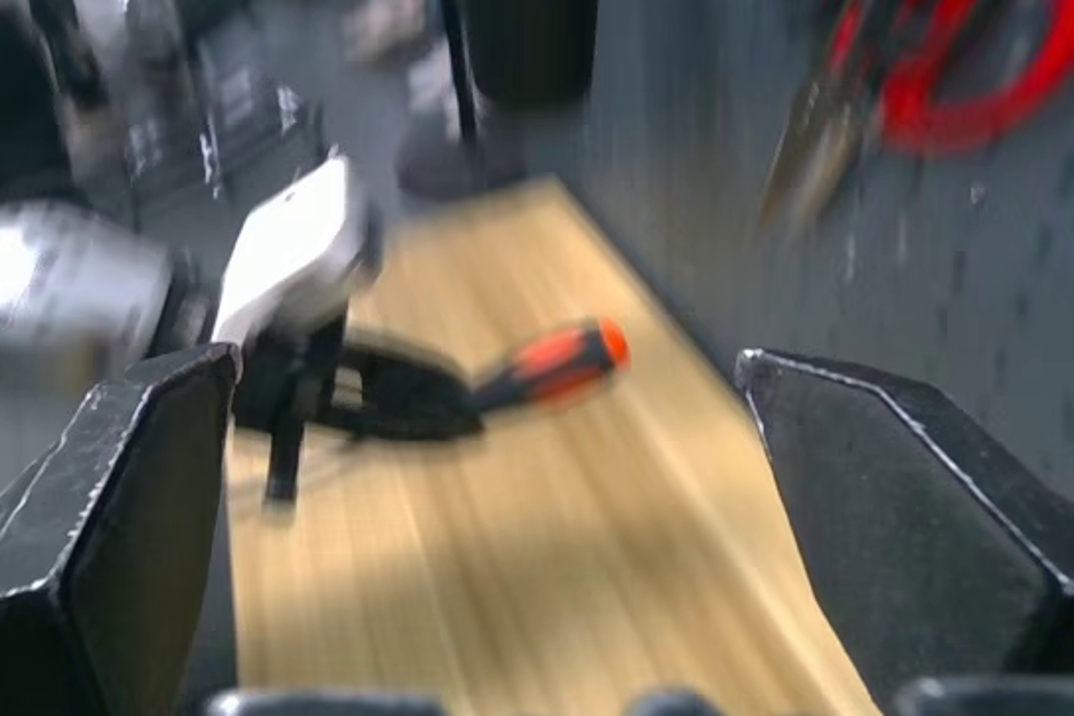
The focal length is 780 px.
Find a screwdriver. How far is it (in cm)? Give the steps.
Location: (570, 360)
Edges: (474, 398), (626, 341)
Size in the image = sqrt((626 - 474)^2 + (398 - 341)^2) = 162 px
Real size ≈ 6.4 cm
Depth = focal length * real size / size in the image = 780 * 6.4 / 162 = 30.8 cm
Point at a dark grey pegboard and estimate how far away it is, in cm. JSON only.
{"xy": [936, 273], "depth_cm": 27.7}
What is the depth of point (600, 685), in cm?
31.9
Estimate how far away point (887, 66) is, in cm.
25.4
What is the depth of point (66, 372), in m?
0.269
